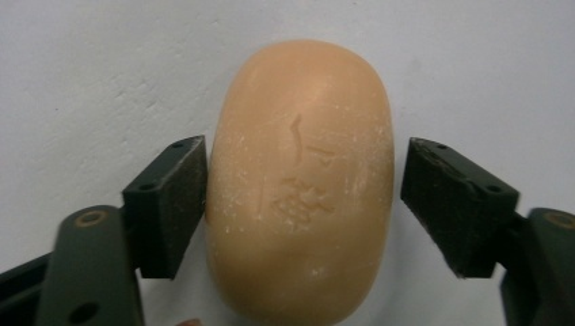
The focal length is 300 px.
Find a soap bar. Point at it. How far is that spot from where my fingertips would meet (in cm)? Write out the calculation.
Where the fingertips would meet: pixel (300, 150), depth: about 10.8 cm
Soap bar: pixel (301, 179), depth: about 7.5 cm
Forward = object depth - fingertip depth = 7.5 - 10.8 = -3.3 cm
Right of the fingertips: about -0.1 cm
Down from the fingertips: about 0.9 cm
Straight-line distance = sqrt(forward^2 + right^2 + down^2) = sqrt((-3.3)^2 + (-0.1)^2 + 0.9^2) = 3.4 cm
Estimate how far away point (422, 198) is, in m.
0.09
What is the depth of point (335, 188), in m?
0.08
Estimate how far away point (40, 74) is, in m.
0.11
